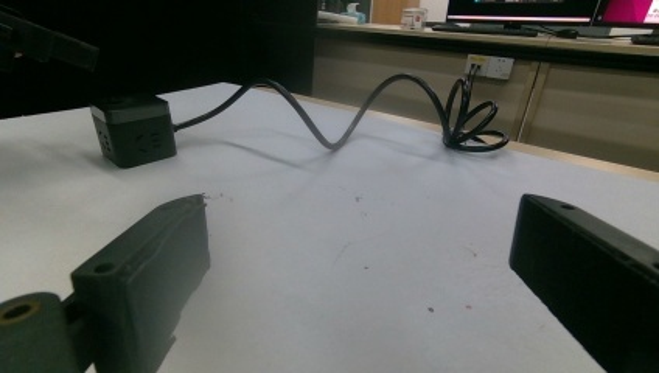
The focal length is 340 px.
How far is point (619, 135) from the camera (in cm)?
116.0
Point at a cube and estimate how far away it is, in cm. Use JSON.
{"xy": [132, 129], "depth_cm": 31.9}
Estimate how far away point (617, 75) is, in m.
1.10
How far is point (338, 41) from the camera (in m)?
1.62
